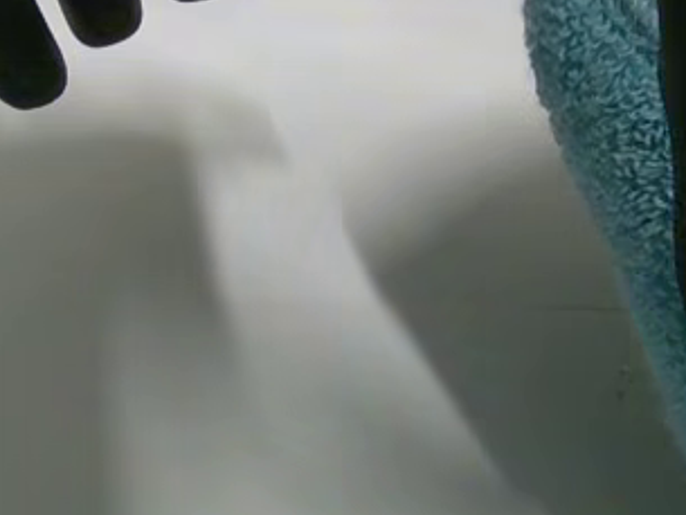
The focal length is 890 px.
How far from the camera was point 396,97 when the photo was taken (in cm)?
36.7

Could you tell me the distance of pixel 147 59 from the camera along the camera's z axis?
335 millimetres

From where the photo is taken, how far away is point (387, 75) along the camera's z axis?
0.380 metres

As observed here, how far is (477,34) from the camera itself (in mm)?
445

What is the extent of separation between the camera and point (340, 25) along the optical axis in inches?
15.92

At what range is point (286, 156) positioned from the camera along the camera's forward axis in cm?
31.3
